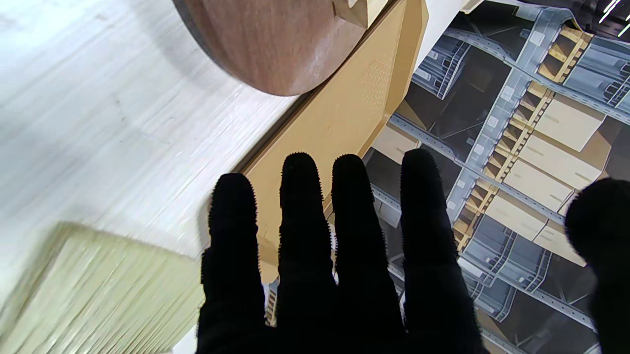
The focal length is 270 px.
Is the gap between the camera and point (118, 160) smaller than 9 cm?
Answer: no
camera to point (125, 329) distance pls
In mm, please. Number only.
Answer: 196
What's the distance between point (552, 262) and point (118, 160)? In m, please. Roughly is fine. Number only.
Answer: 0.74
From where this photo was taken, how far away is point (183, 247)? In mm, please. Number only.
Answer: 217
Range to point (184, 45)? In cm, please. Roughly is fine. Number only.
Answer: 13
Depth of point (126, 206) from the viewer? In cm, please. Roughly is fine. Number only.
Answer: 15
